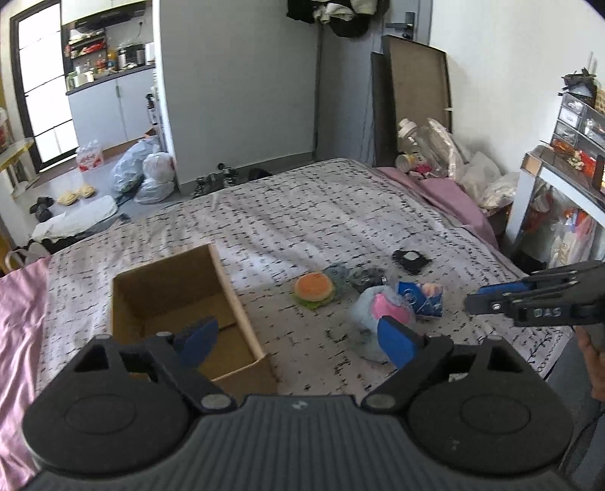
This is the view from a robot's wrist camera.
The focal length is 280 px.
**Question:** Identify the one closer to the camera: point column 238, row 235 or point column 149, row 179.
**Answer:** point column 238, row 235

**Question:** What's the distance from my viewpoint to point column 311, row 220 (m)? Just the number.
**Answer:** 0.595

**Question:** Estimate the true distance between point column 238, row 235 and point column 149, row 179. Report lengths in m. Just the number.
**Answer:** 1.240

**Question:** I'd like to know the distance between point column 311, row 220 and point column 374, row 465. Report lengths in m. Just the number.
**Answer:** 0.566

**Question:** From the camera, how far is point column 369, row 374 (m)? Just the number.
**Answer:** 0.330

**Question:** Now determine: point column 522, row 131 or point column 374, row 465, which is farther from the camera?
**Answer:** point column 522, row 131

**Question:** Range to point column 283, row 32 (m)? Just the number.
**Answer:** 1.233

